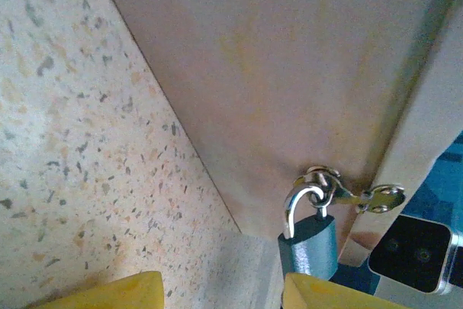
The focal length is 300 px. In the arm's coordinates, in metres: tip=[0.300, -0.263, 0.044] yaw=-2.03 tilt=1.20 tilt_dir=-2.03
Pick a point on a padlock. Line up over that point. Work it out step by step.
Padlock: at (309, 251)
Spot straight below the gripper: (134, 259)
Gap right in the picture ≈ 0.032 m
Gap up in the picture ≈ -0.004 m
Picture right, in the arm's axes = (cos(yaw), sin(yaw)) = (cos(-2.03), sin(-2.03)) = (-0.443, -0.896)
Picture up, in the arm's axes = (-sin(yaw), cos(yaw)) = (0.896, -0.443)
Move = gap right * picture right + gap up * picture up = 0.032 * (-0.443, -0.896) + (-0.004) * (0.896, -0.443) = (-0.018, -0.027) m
Goal = tip + move = (0.300, -0.263) + (-0.018, -0.027) = (0.282, -0.290) m
Distance to move = sqrt((-0.018)^2 + (-0.027)^2) = 0.032 m
Lined up to begin with (within 0.02 m)? 0.032 >= 0.02, so no
